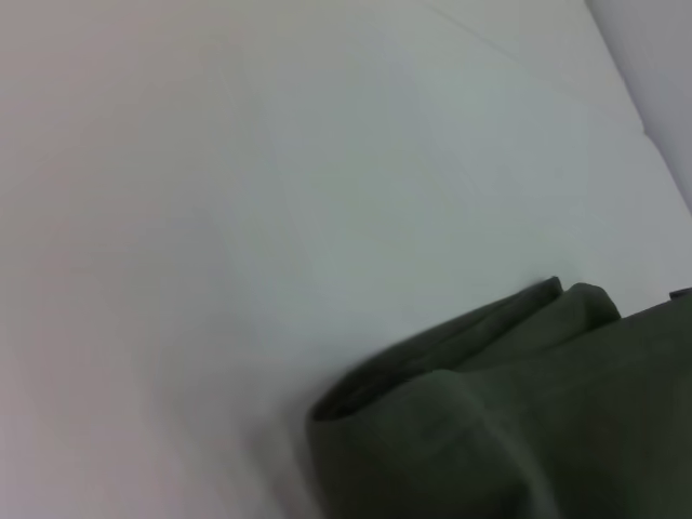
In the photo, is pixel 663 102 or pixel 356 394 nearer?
pixel 356 394

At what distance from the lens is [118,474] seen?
0.154m

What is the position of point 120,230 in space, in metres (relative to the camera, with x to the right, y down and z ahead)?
(-0.060, -0.009, 0.183)

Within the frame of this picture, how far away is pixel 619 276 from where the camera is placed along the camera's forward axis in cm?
47.4

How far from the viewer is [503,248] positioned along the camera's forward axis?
355 millimetres

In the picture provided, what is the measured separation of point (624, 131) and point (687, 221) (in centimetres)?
12.1

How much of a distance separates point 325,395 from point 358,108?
0.489 feet

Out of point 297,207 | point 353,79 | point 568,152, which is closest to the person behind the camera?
point 297,207

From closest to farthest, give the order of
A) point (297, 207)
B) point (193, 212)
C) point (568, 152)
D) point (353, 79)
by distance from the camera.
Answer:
point (193, 212) → point (297, 207) → point (353, 79) → point (568, 152)

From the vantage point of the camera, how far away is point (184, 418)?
172 millimetres

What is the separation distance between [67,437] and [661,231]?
588 mm

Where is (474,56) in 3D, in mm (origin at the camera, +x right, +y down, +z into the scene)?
(92, -141, 451)

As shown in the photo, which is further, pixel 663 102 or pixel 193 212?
pixel 663 102

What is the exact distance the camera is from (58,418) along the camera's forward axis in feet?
0.491

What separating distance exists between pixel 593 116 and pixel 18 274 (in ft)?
1.870

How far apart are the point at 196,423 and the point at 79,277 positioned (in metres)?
0.048

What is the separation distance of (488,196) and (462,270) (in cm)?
7.5

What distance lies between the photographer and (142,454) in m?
0.160

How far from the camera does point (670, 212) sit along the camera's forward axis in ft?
2.192

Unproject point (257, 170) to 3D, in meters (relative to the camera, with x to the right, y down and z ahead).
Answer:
(-0.029, -0.034, 0.237)

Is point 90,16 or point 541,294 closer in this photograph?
point 90,16

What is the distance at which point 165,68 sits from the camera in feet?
0.737

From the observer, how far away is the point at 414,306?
0.889 ft
